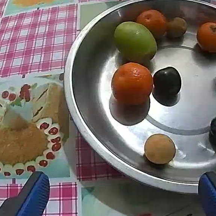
Tell me if the small tan fruit seen at x=160, y=149 would slide into a 13 millimeters opening without touching the sides.
=> No
